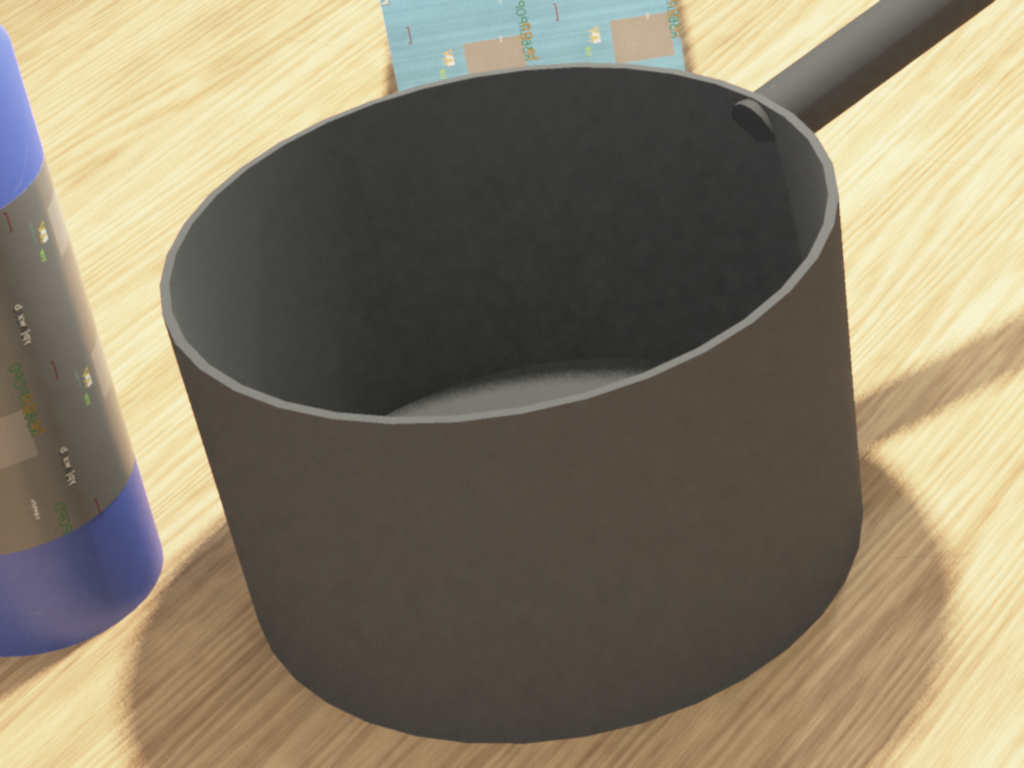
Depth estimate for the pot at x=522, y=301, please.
Approx. 87.5 cm.
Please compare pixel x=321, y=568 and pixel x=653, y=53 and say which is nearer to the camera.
Pixel x=321, y=568.
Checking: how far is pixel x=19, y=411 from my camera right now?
Approx. 76.0 cm.
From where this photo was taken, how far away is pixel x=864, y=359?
Approx. 86.6 cm.
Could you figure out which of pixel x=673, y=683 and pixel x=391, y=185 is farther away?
Pixel x=391, y=185.
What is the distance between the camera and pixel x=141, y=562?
Approx. 81.6 cm.
